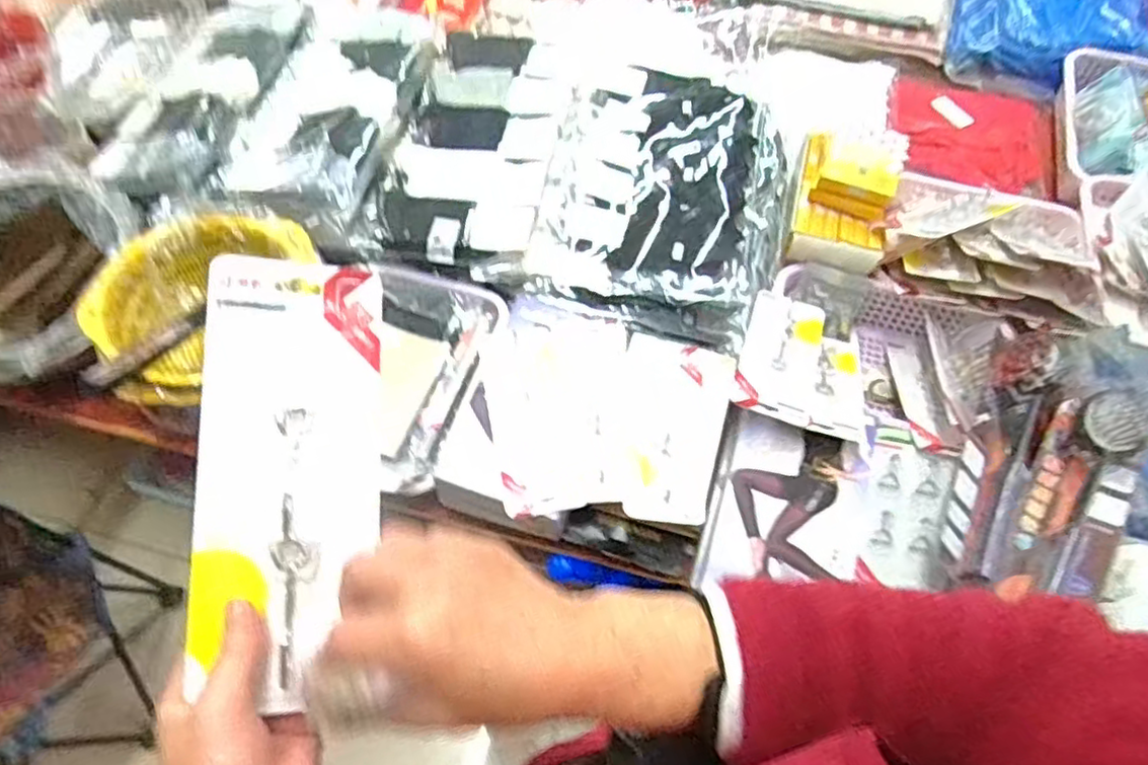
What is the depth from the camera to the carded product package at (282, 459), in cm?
37.0
